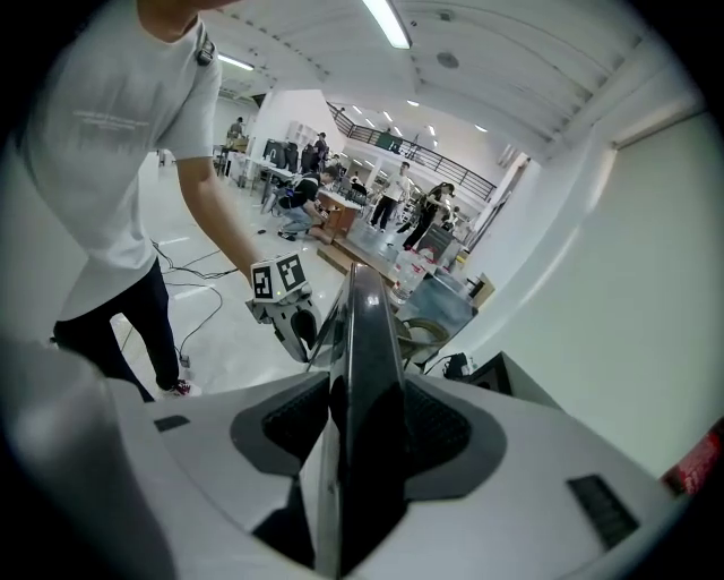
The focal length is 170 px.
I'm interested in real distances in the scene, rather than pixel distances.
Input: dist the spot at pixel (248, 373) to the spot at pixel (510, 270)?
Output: About 202.0cm.
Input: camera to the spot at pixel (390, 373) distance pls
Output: About 10.2cm.
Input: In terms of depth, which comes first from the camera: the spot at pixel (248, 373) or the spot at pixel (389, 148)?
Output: The spot at pixel (248, 373).
